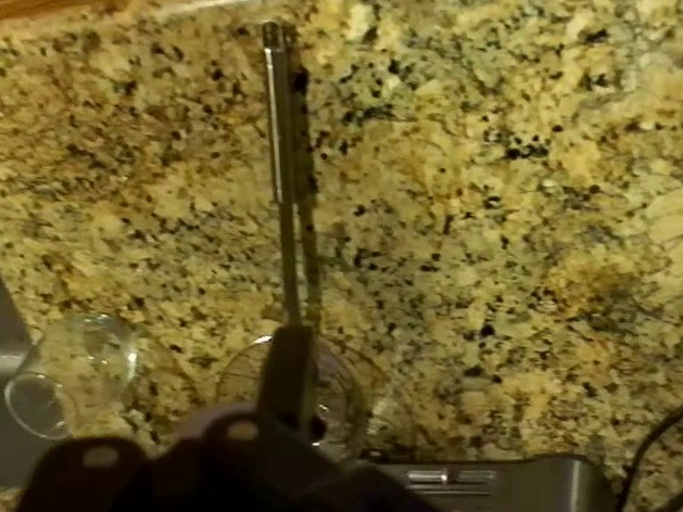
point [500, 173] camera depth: 57.9cm
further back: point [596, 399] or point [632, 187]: point [596, 399]
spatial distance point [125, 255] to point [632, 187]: 42.7cm
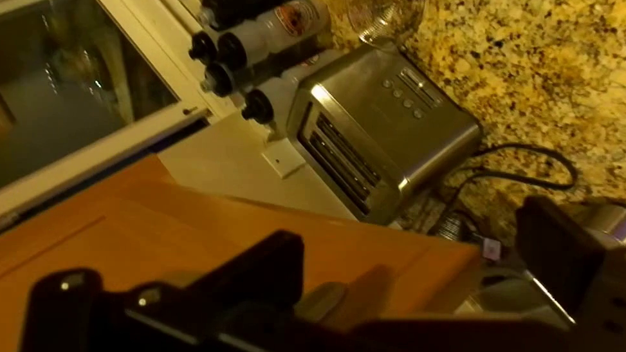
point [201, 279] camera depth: 11.1cm
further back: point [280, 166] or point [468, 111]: point [280, 166]
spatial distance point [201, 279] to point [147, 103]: 101.3cm
